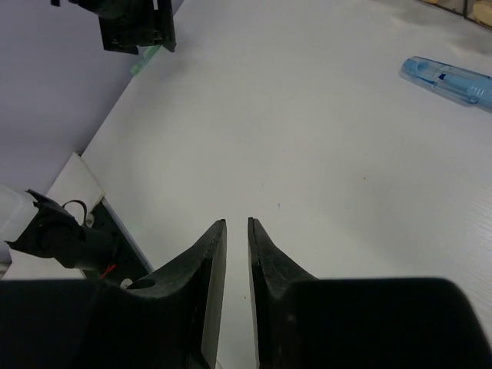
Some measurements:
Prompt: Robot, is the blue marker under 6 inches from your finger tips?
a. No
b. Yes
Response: a

